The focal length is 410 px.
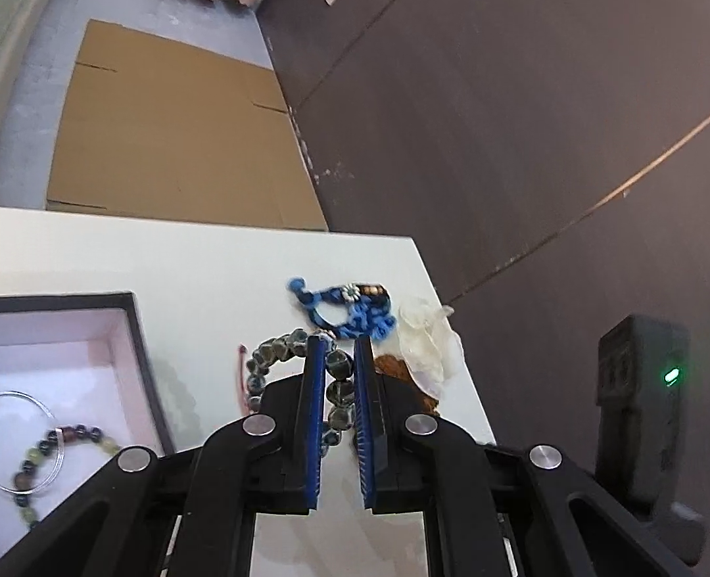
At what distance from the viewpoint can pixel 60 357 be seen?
16.4 centimetres

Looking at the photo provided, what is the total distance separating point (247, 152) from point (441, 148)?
505 mm

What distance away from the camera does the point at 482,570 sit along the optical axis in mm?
46

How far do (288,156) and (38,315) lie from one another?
103.7 centimetres

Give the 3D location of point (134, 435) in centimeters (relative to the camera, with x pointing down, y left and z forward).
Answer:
(7.6, 10.7, 16.9)

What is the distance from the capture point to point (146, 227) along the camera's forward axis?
23.5 cm

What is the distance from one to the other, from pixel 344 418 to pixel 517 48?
809 millimetres

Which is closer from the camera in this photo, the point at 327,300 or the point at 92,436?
the point at 92,436

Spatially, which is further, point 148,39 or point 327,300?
point 148,39

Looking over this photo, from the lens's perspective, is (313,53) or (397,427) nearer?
(397,427)

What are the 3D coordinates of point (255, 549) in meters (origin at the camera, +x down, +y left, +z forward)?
(0.149, 0.053, 0.189)

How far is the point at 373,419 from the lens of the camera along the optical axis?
0.08 m

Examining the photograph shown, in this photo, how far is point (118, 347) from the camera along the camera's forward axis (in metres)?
0.17

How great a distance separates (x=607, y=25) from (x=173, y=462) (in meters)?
0.85

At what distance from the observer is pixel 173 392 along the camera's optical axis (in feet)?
0.67

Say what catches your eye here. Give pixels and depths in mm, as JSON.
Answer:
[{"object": "dark brown panelled wall", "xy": [565, 73], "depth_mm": 598}]

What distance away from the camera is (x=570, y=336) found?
630 mm

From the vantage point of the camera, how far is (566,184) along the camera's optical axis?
625 mm
